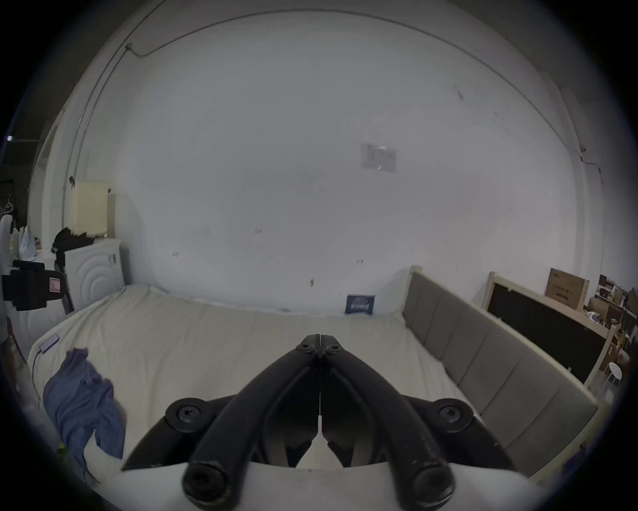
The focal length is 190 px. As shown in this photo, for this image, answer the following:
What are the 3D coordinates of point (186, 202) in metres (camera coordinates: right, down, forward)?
(-0.873, -0.355, 1.020)

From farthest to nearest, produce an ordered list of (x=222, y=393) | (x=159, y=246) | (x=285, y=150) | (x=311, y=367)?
(x=159, y=246) > (x=285, y=150) > (x=222, y=393) > (x=311, y=367)

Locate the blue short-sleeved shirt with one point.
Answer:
[82,390]

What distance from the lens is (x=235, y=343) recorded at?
0.705 meters

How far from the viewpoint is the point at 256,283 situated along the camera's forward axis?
3.673ft

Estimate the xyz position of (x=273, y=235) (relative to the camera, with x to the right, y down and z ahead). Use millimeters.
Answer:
(-265, -120, 1068)

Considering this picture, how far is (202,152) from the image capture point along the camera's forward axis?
96.0cm

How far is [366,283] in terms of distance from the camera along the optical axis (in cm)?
112.7

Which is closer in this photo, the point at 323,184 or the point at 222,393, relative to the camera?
the point at 222,393

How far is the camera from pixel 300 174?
100.6 centimetres

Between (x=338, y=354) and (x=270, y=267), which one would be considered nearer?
(x=338, y=354)

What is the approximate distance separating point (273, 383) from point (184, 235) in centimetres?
134.5

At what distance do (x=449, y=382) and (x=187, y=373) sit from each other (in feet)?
3.032

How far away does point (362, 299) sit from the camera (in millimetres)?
1138

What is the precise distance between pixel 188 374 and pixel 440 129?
1880 mm

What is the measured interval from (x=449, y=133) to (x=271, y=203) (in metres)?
1.327

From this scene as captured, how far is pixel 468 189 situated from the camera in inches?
39.95

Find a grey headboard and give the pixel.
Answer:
[483, 350]

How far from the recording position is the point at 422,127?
3.080ft
